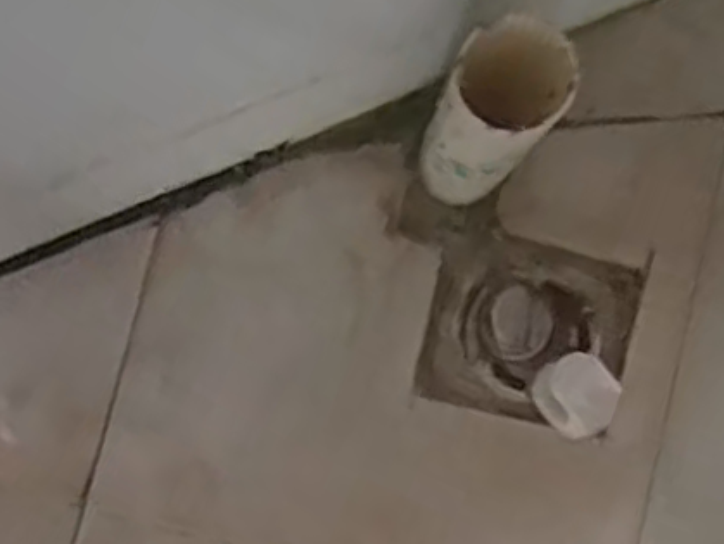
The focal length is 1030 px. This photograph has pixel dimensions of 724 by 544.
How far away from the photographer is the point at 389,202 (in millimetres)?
587

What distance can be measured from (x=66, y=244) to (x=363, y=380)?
184 mm

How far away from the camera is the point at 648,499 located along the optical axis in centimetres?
57.0

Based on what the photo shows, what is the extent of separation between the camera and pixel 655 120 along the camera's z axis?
1.941ft

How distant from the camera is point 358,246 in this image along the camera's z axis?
23.19 inches

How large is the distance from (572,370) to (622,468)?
0.216 feet

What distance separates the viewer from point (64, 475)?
22.81 inches

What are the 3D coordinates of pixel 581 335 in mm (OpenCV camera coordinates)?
(127, 37, 592)

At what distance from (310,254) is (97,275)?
121 mm

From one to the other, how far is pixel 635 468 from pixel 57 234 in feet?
1.135

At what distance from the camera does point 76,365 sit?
58.1 centimetres

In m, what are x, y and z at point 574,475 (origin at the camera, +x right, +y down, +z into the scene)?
(0.119, 0.115, 0.576)

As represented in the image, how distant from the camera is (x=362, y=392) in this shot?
1.915 ft

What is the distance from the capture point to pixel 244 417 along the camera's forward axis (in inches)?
23.02

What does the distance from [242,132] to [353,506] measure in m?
0.219

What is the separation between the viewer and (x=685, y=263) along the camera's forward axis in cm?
58.8

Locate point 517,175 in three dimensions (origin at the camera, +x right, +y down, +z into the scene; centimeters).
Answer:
(9.1, -5.7, 60.1)

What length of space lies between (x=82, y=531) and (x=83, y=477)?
2.9 centimetres
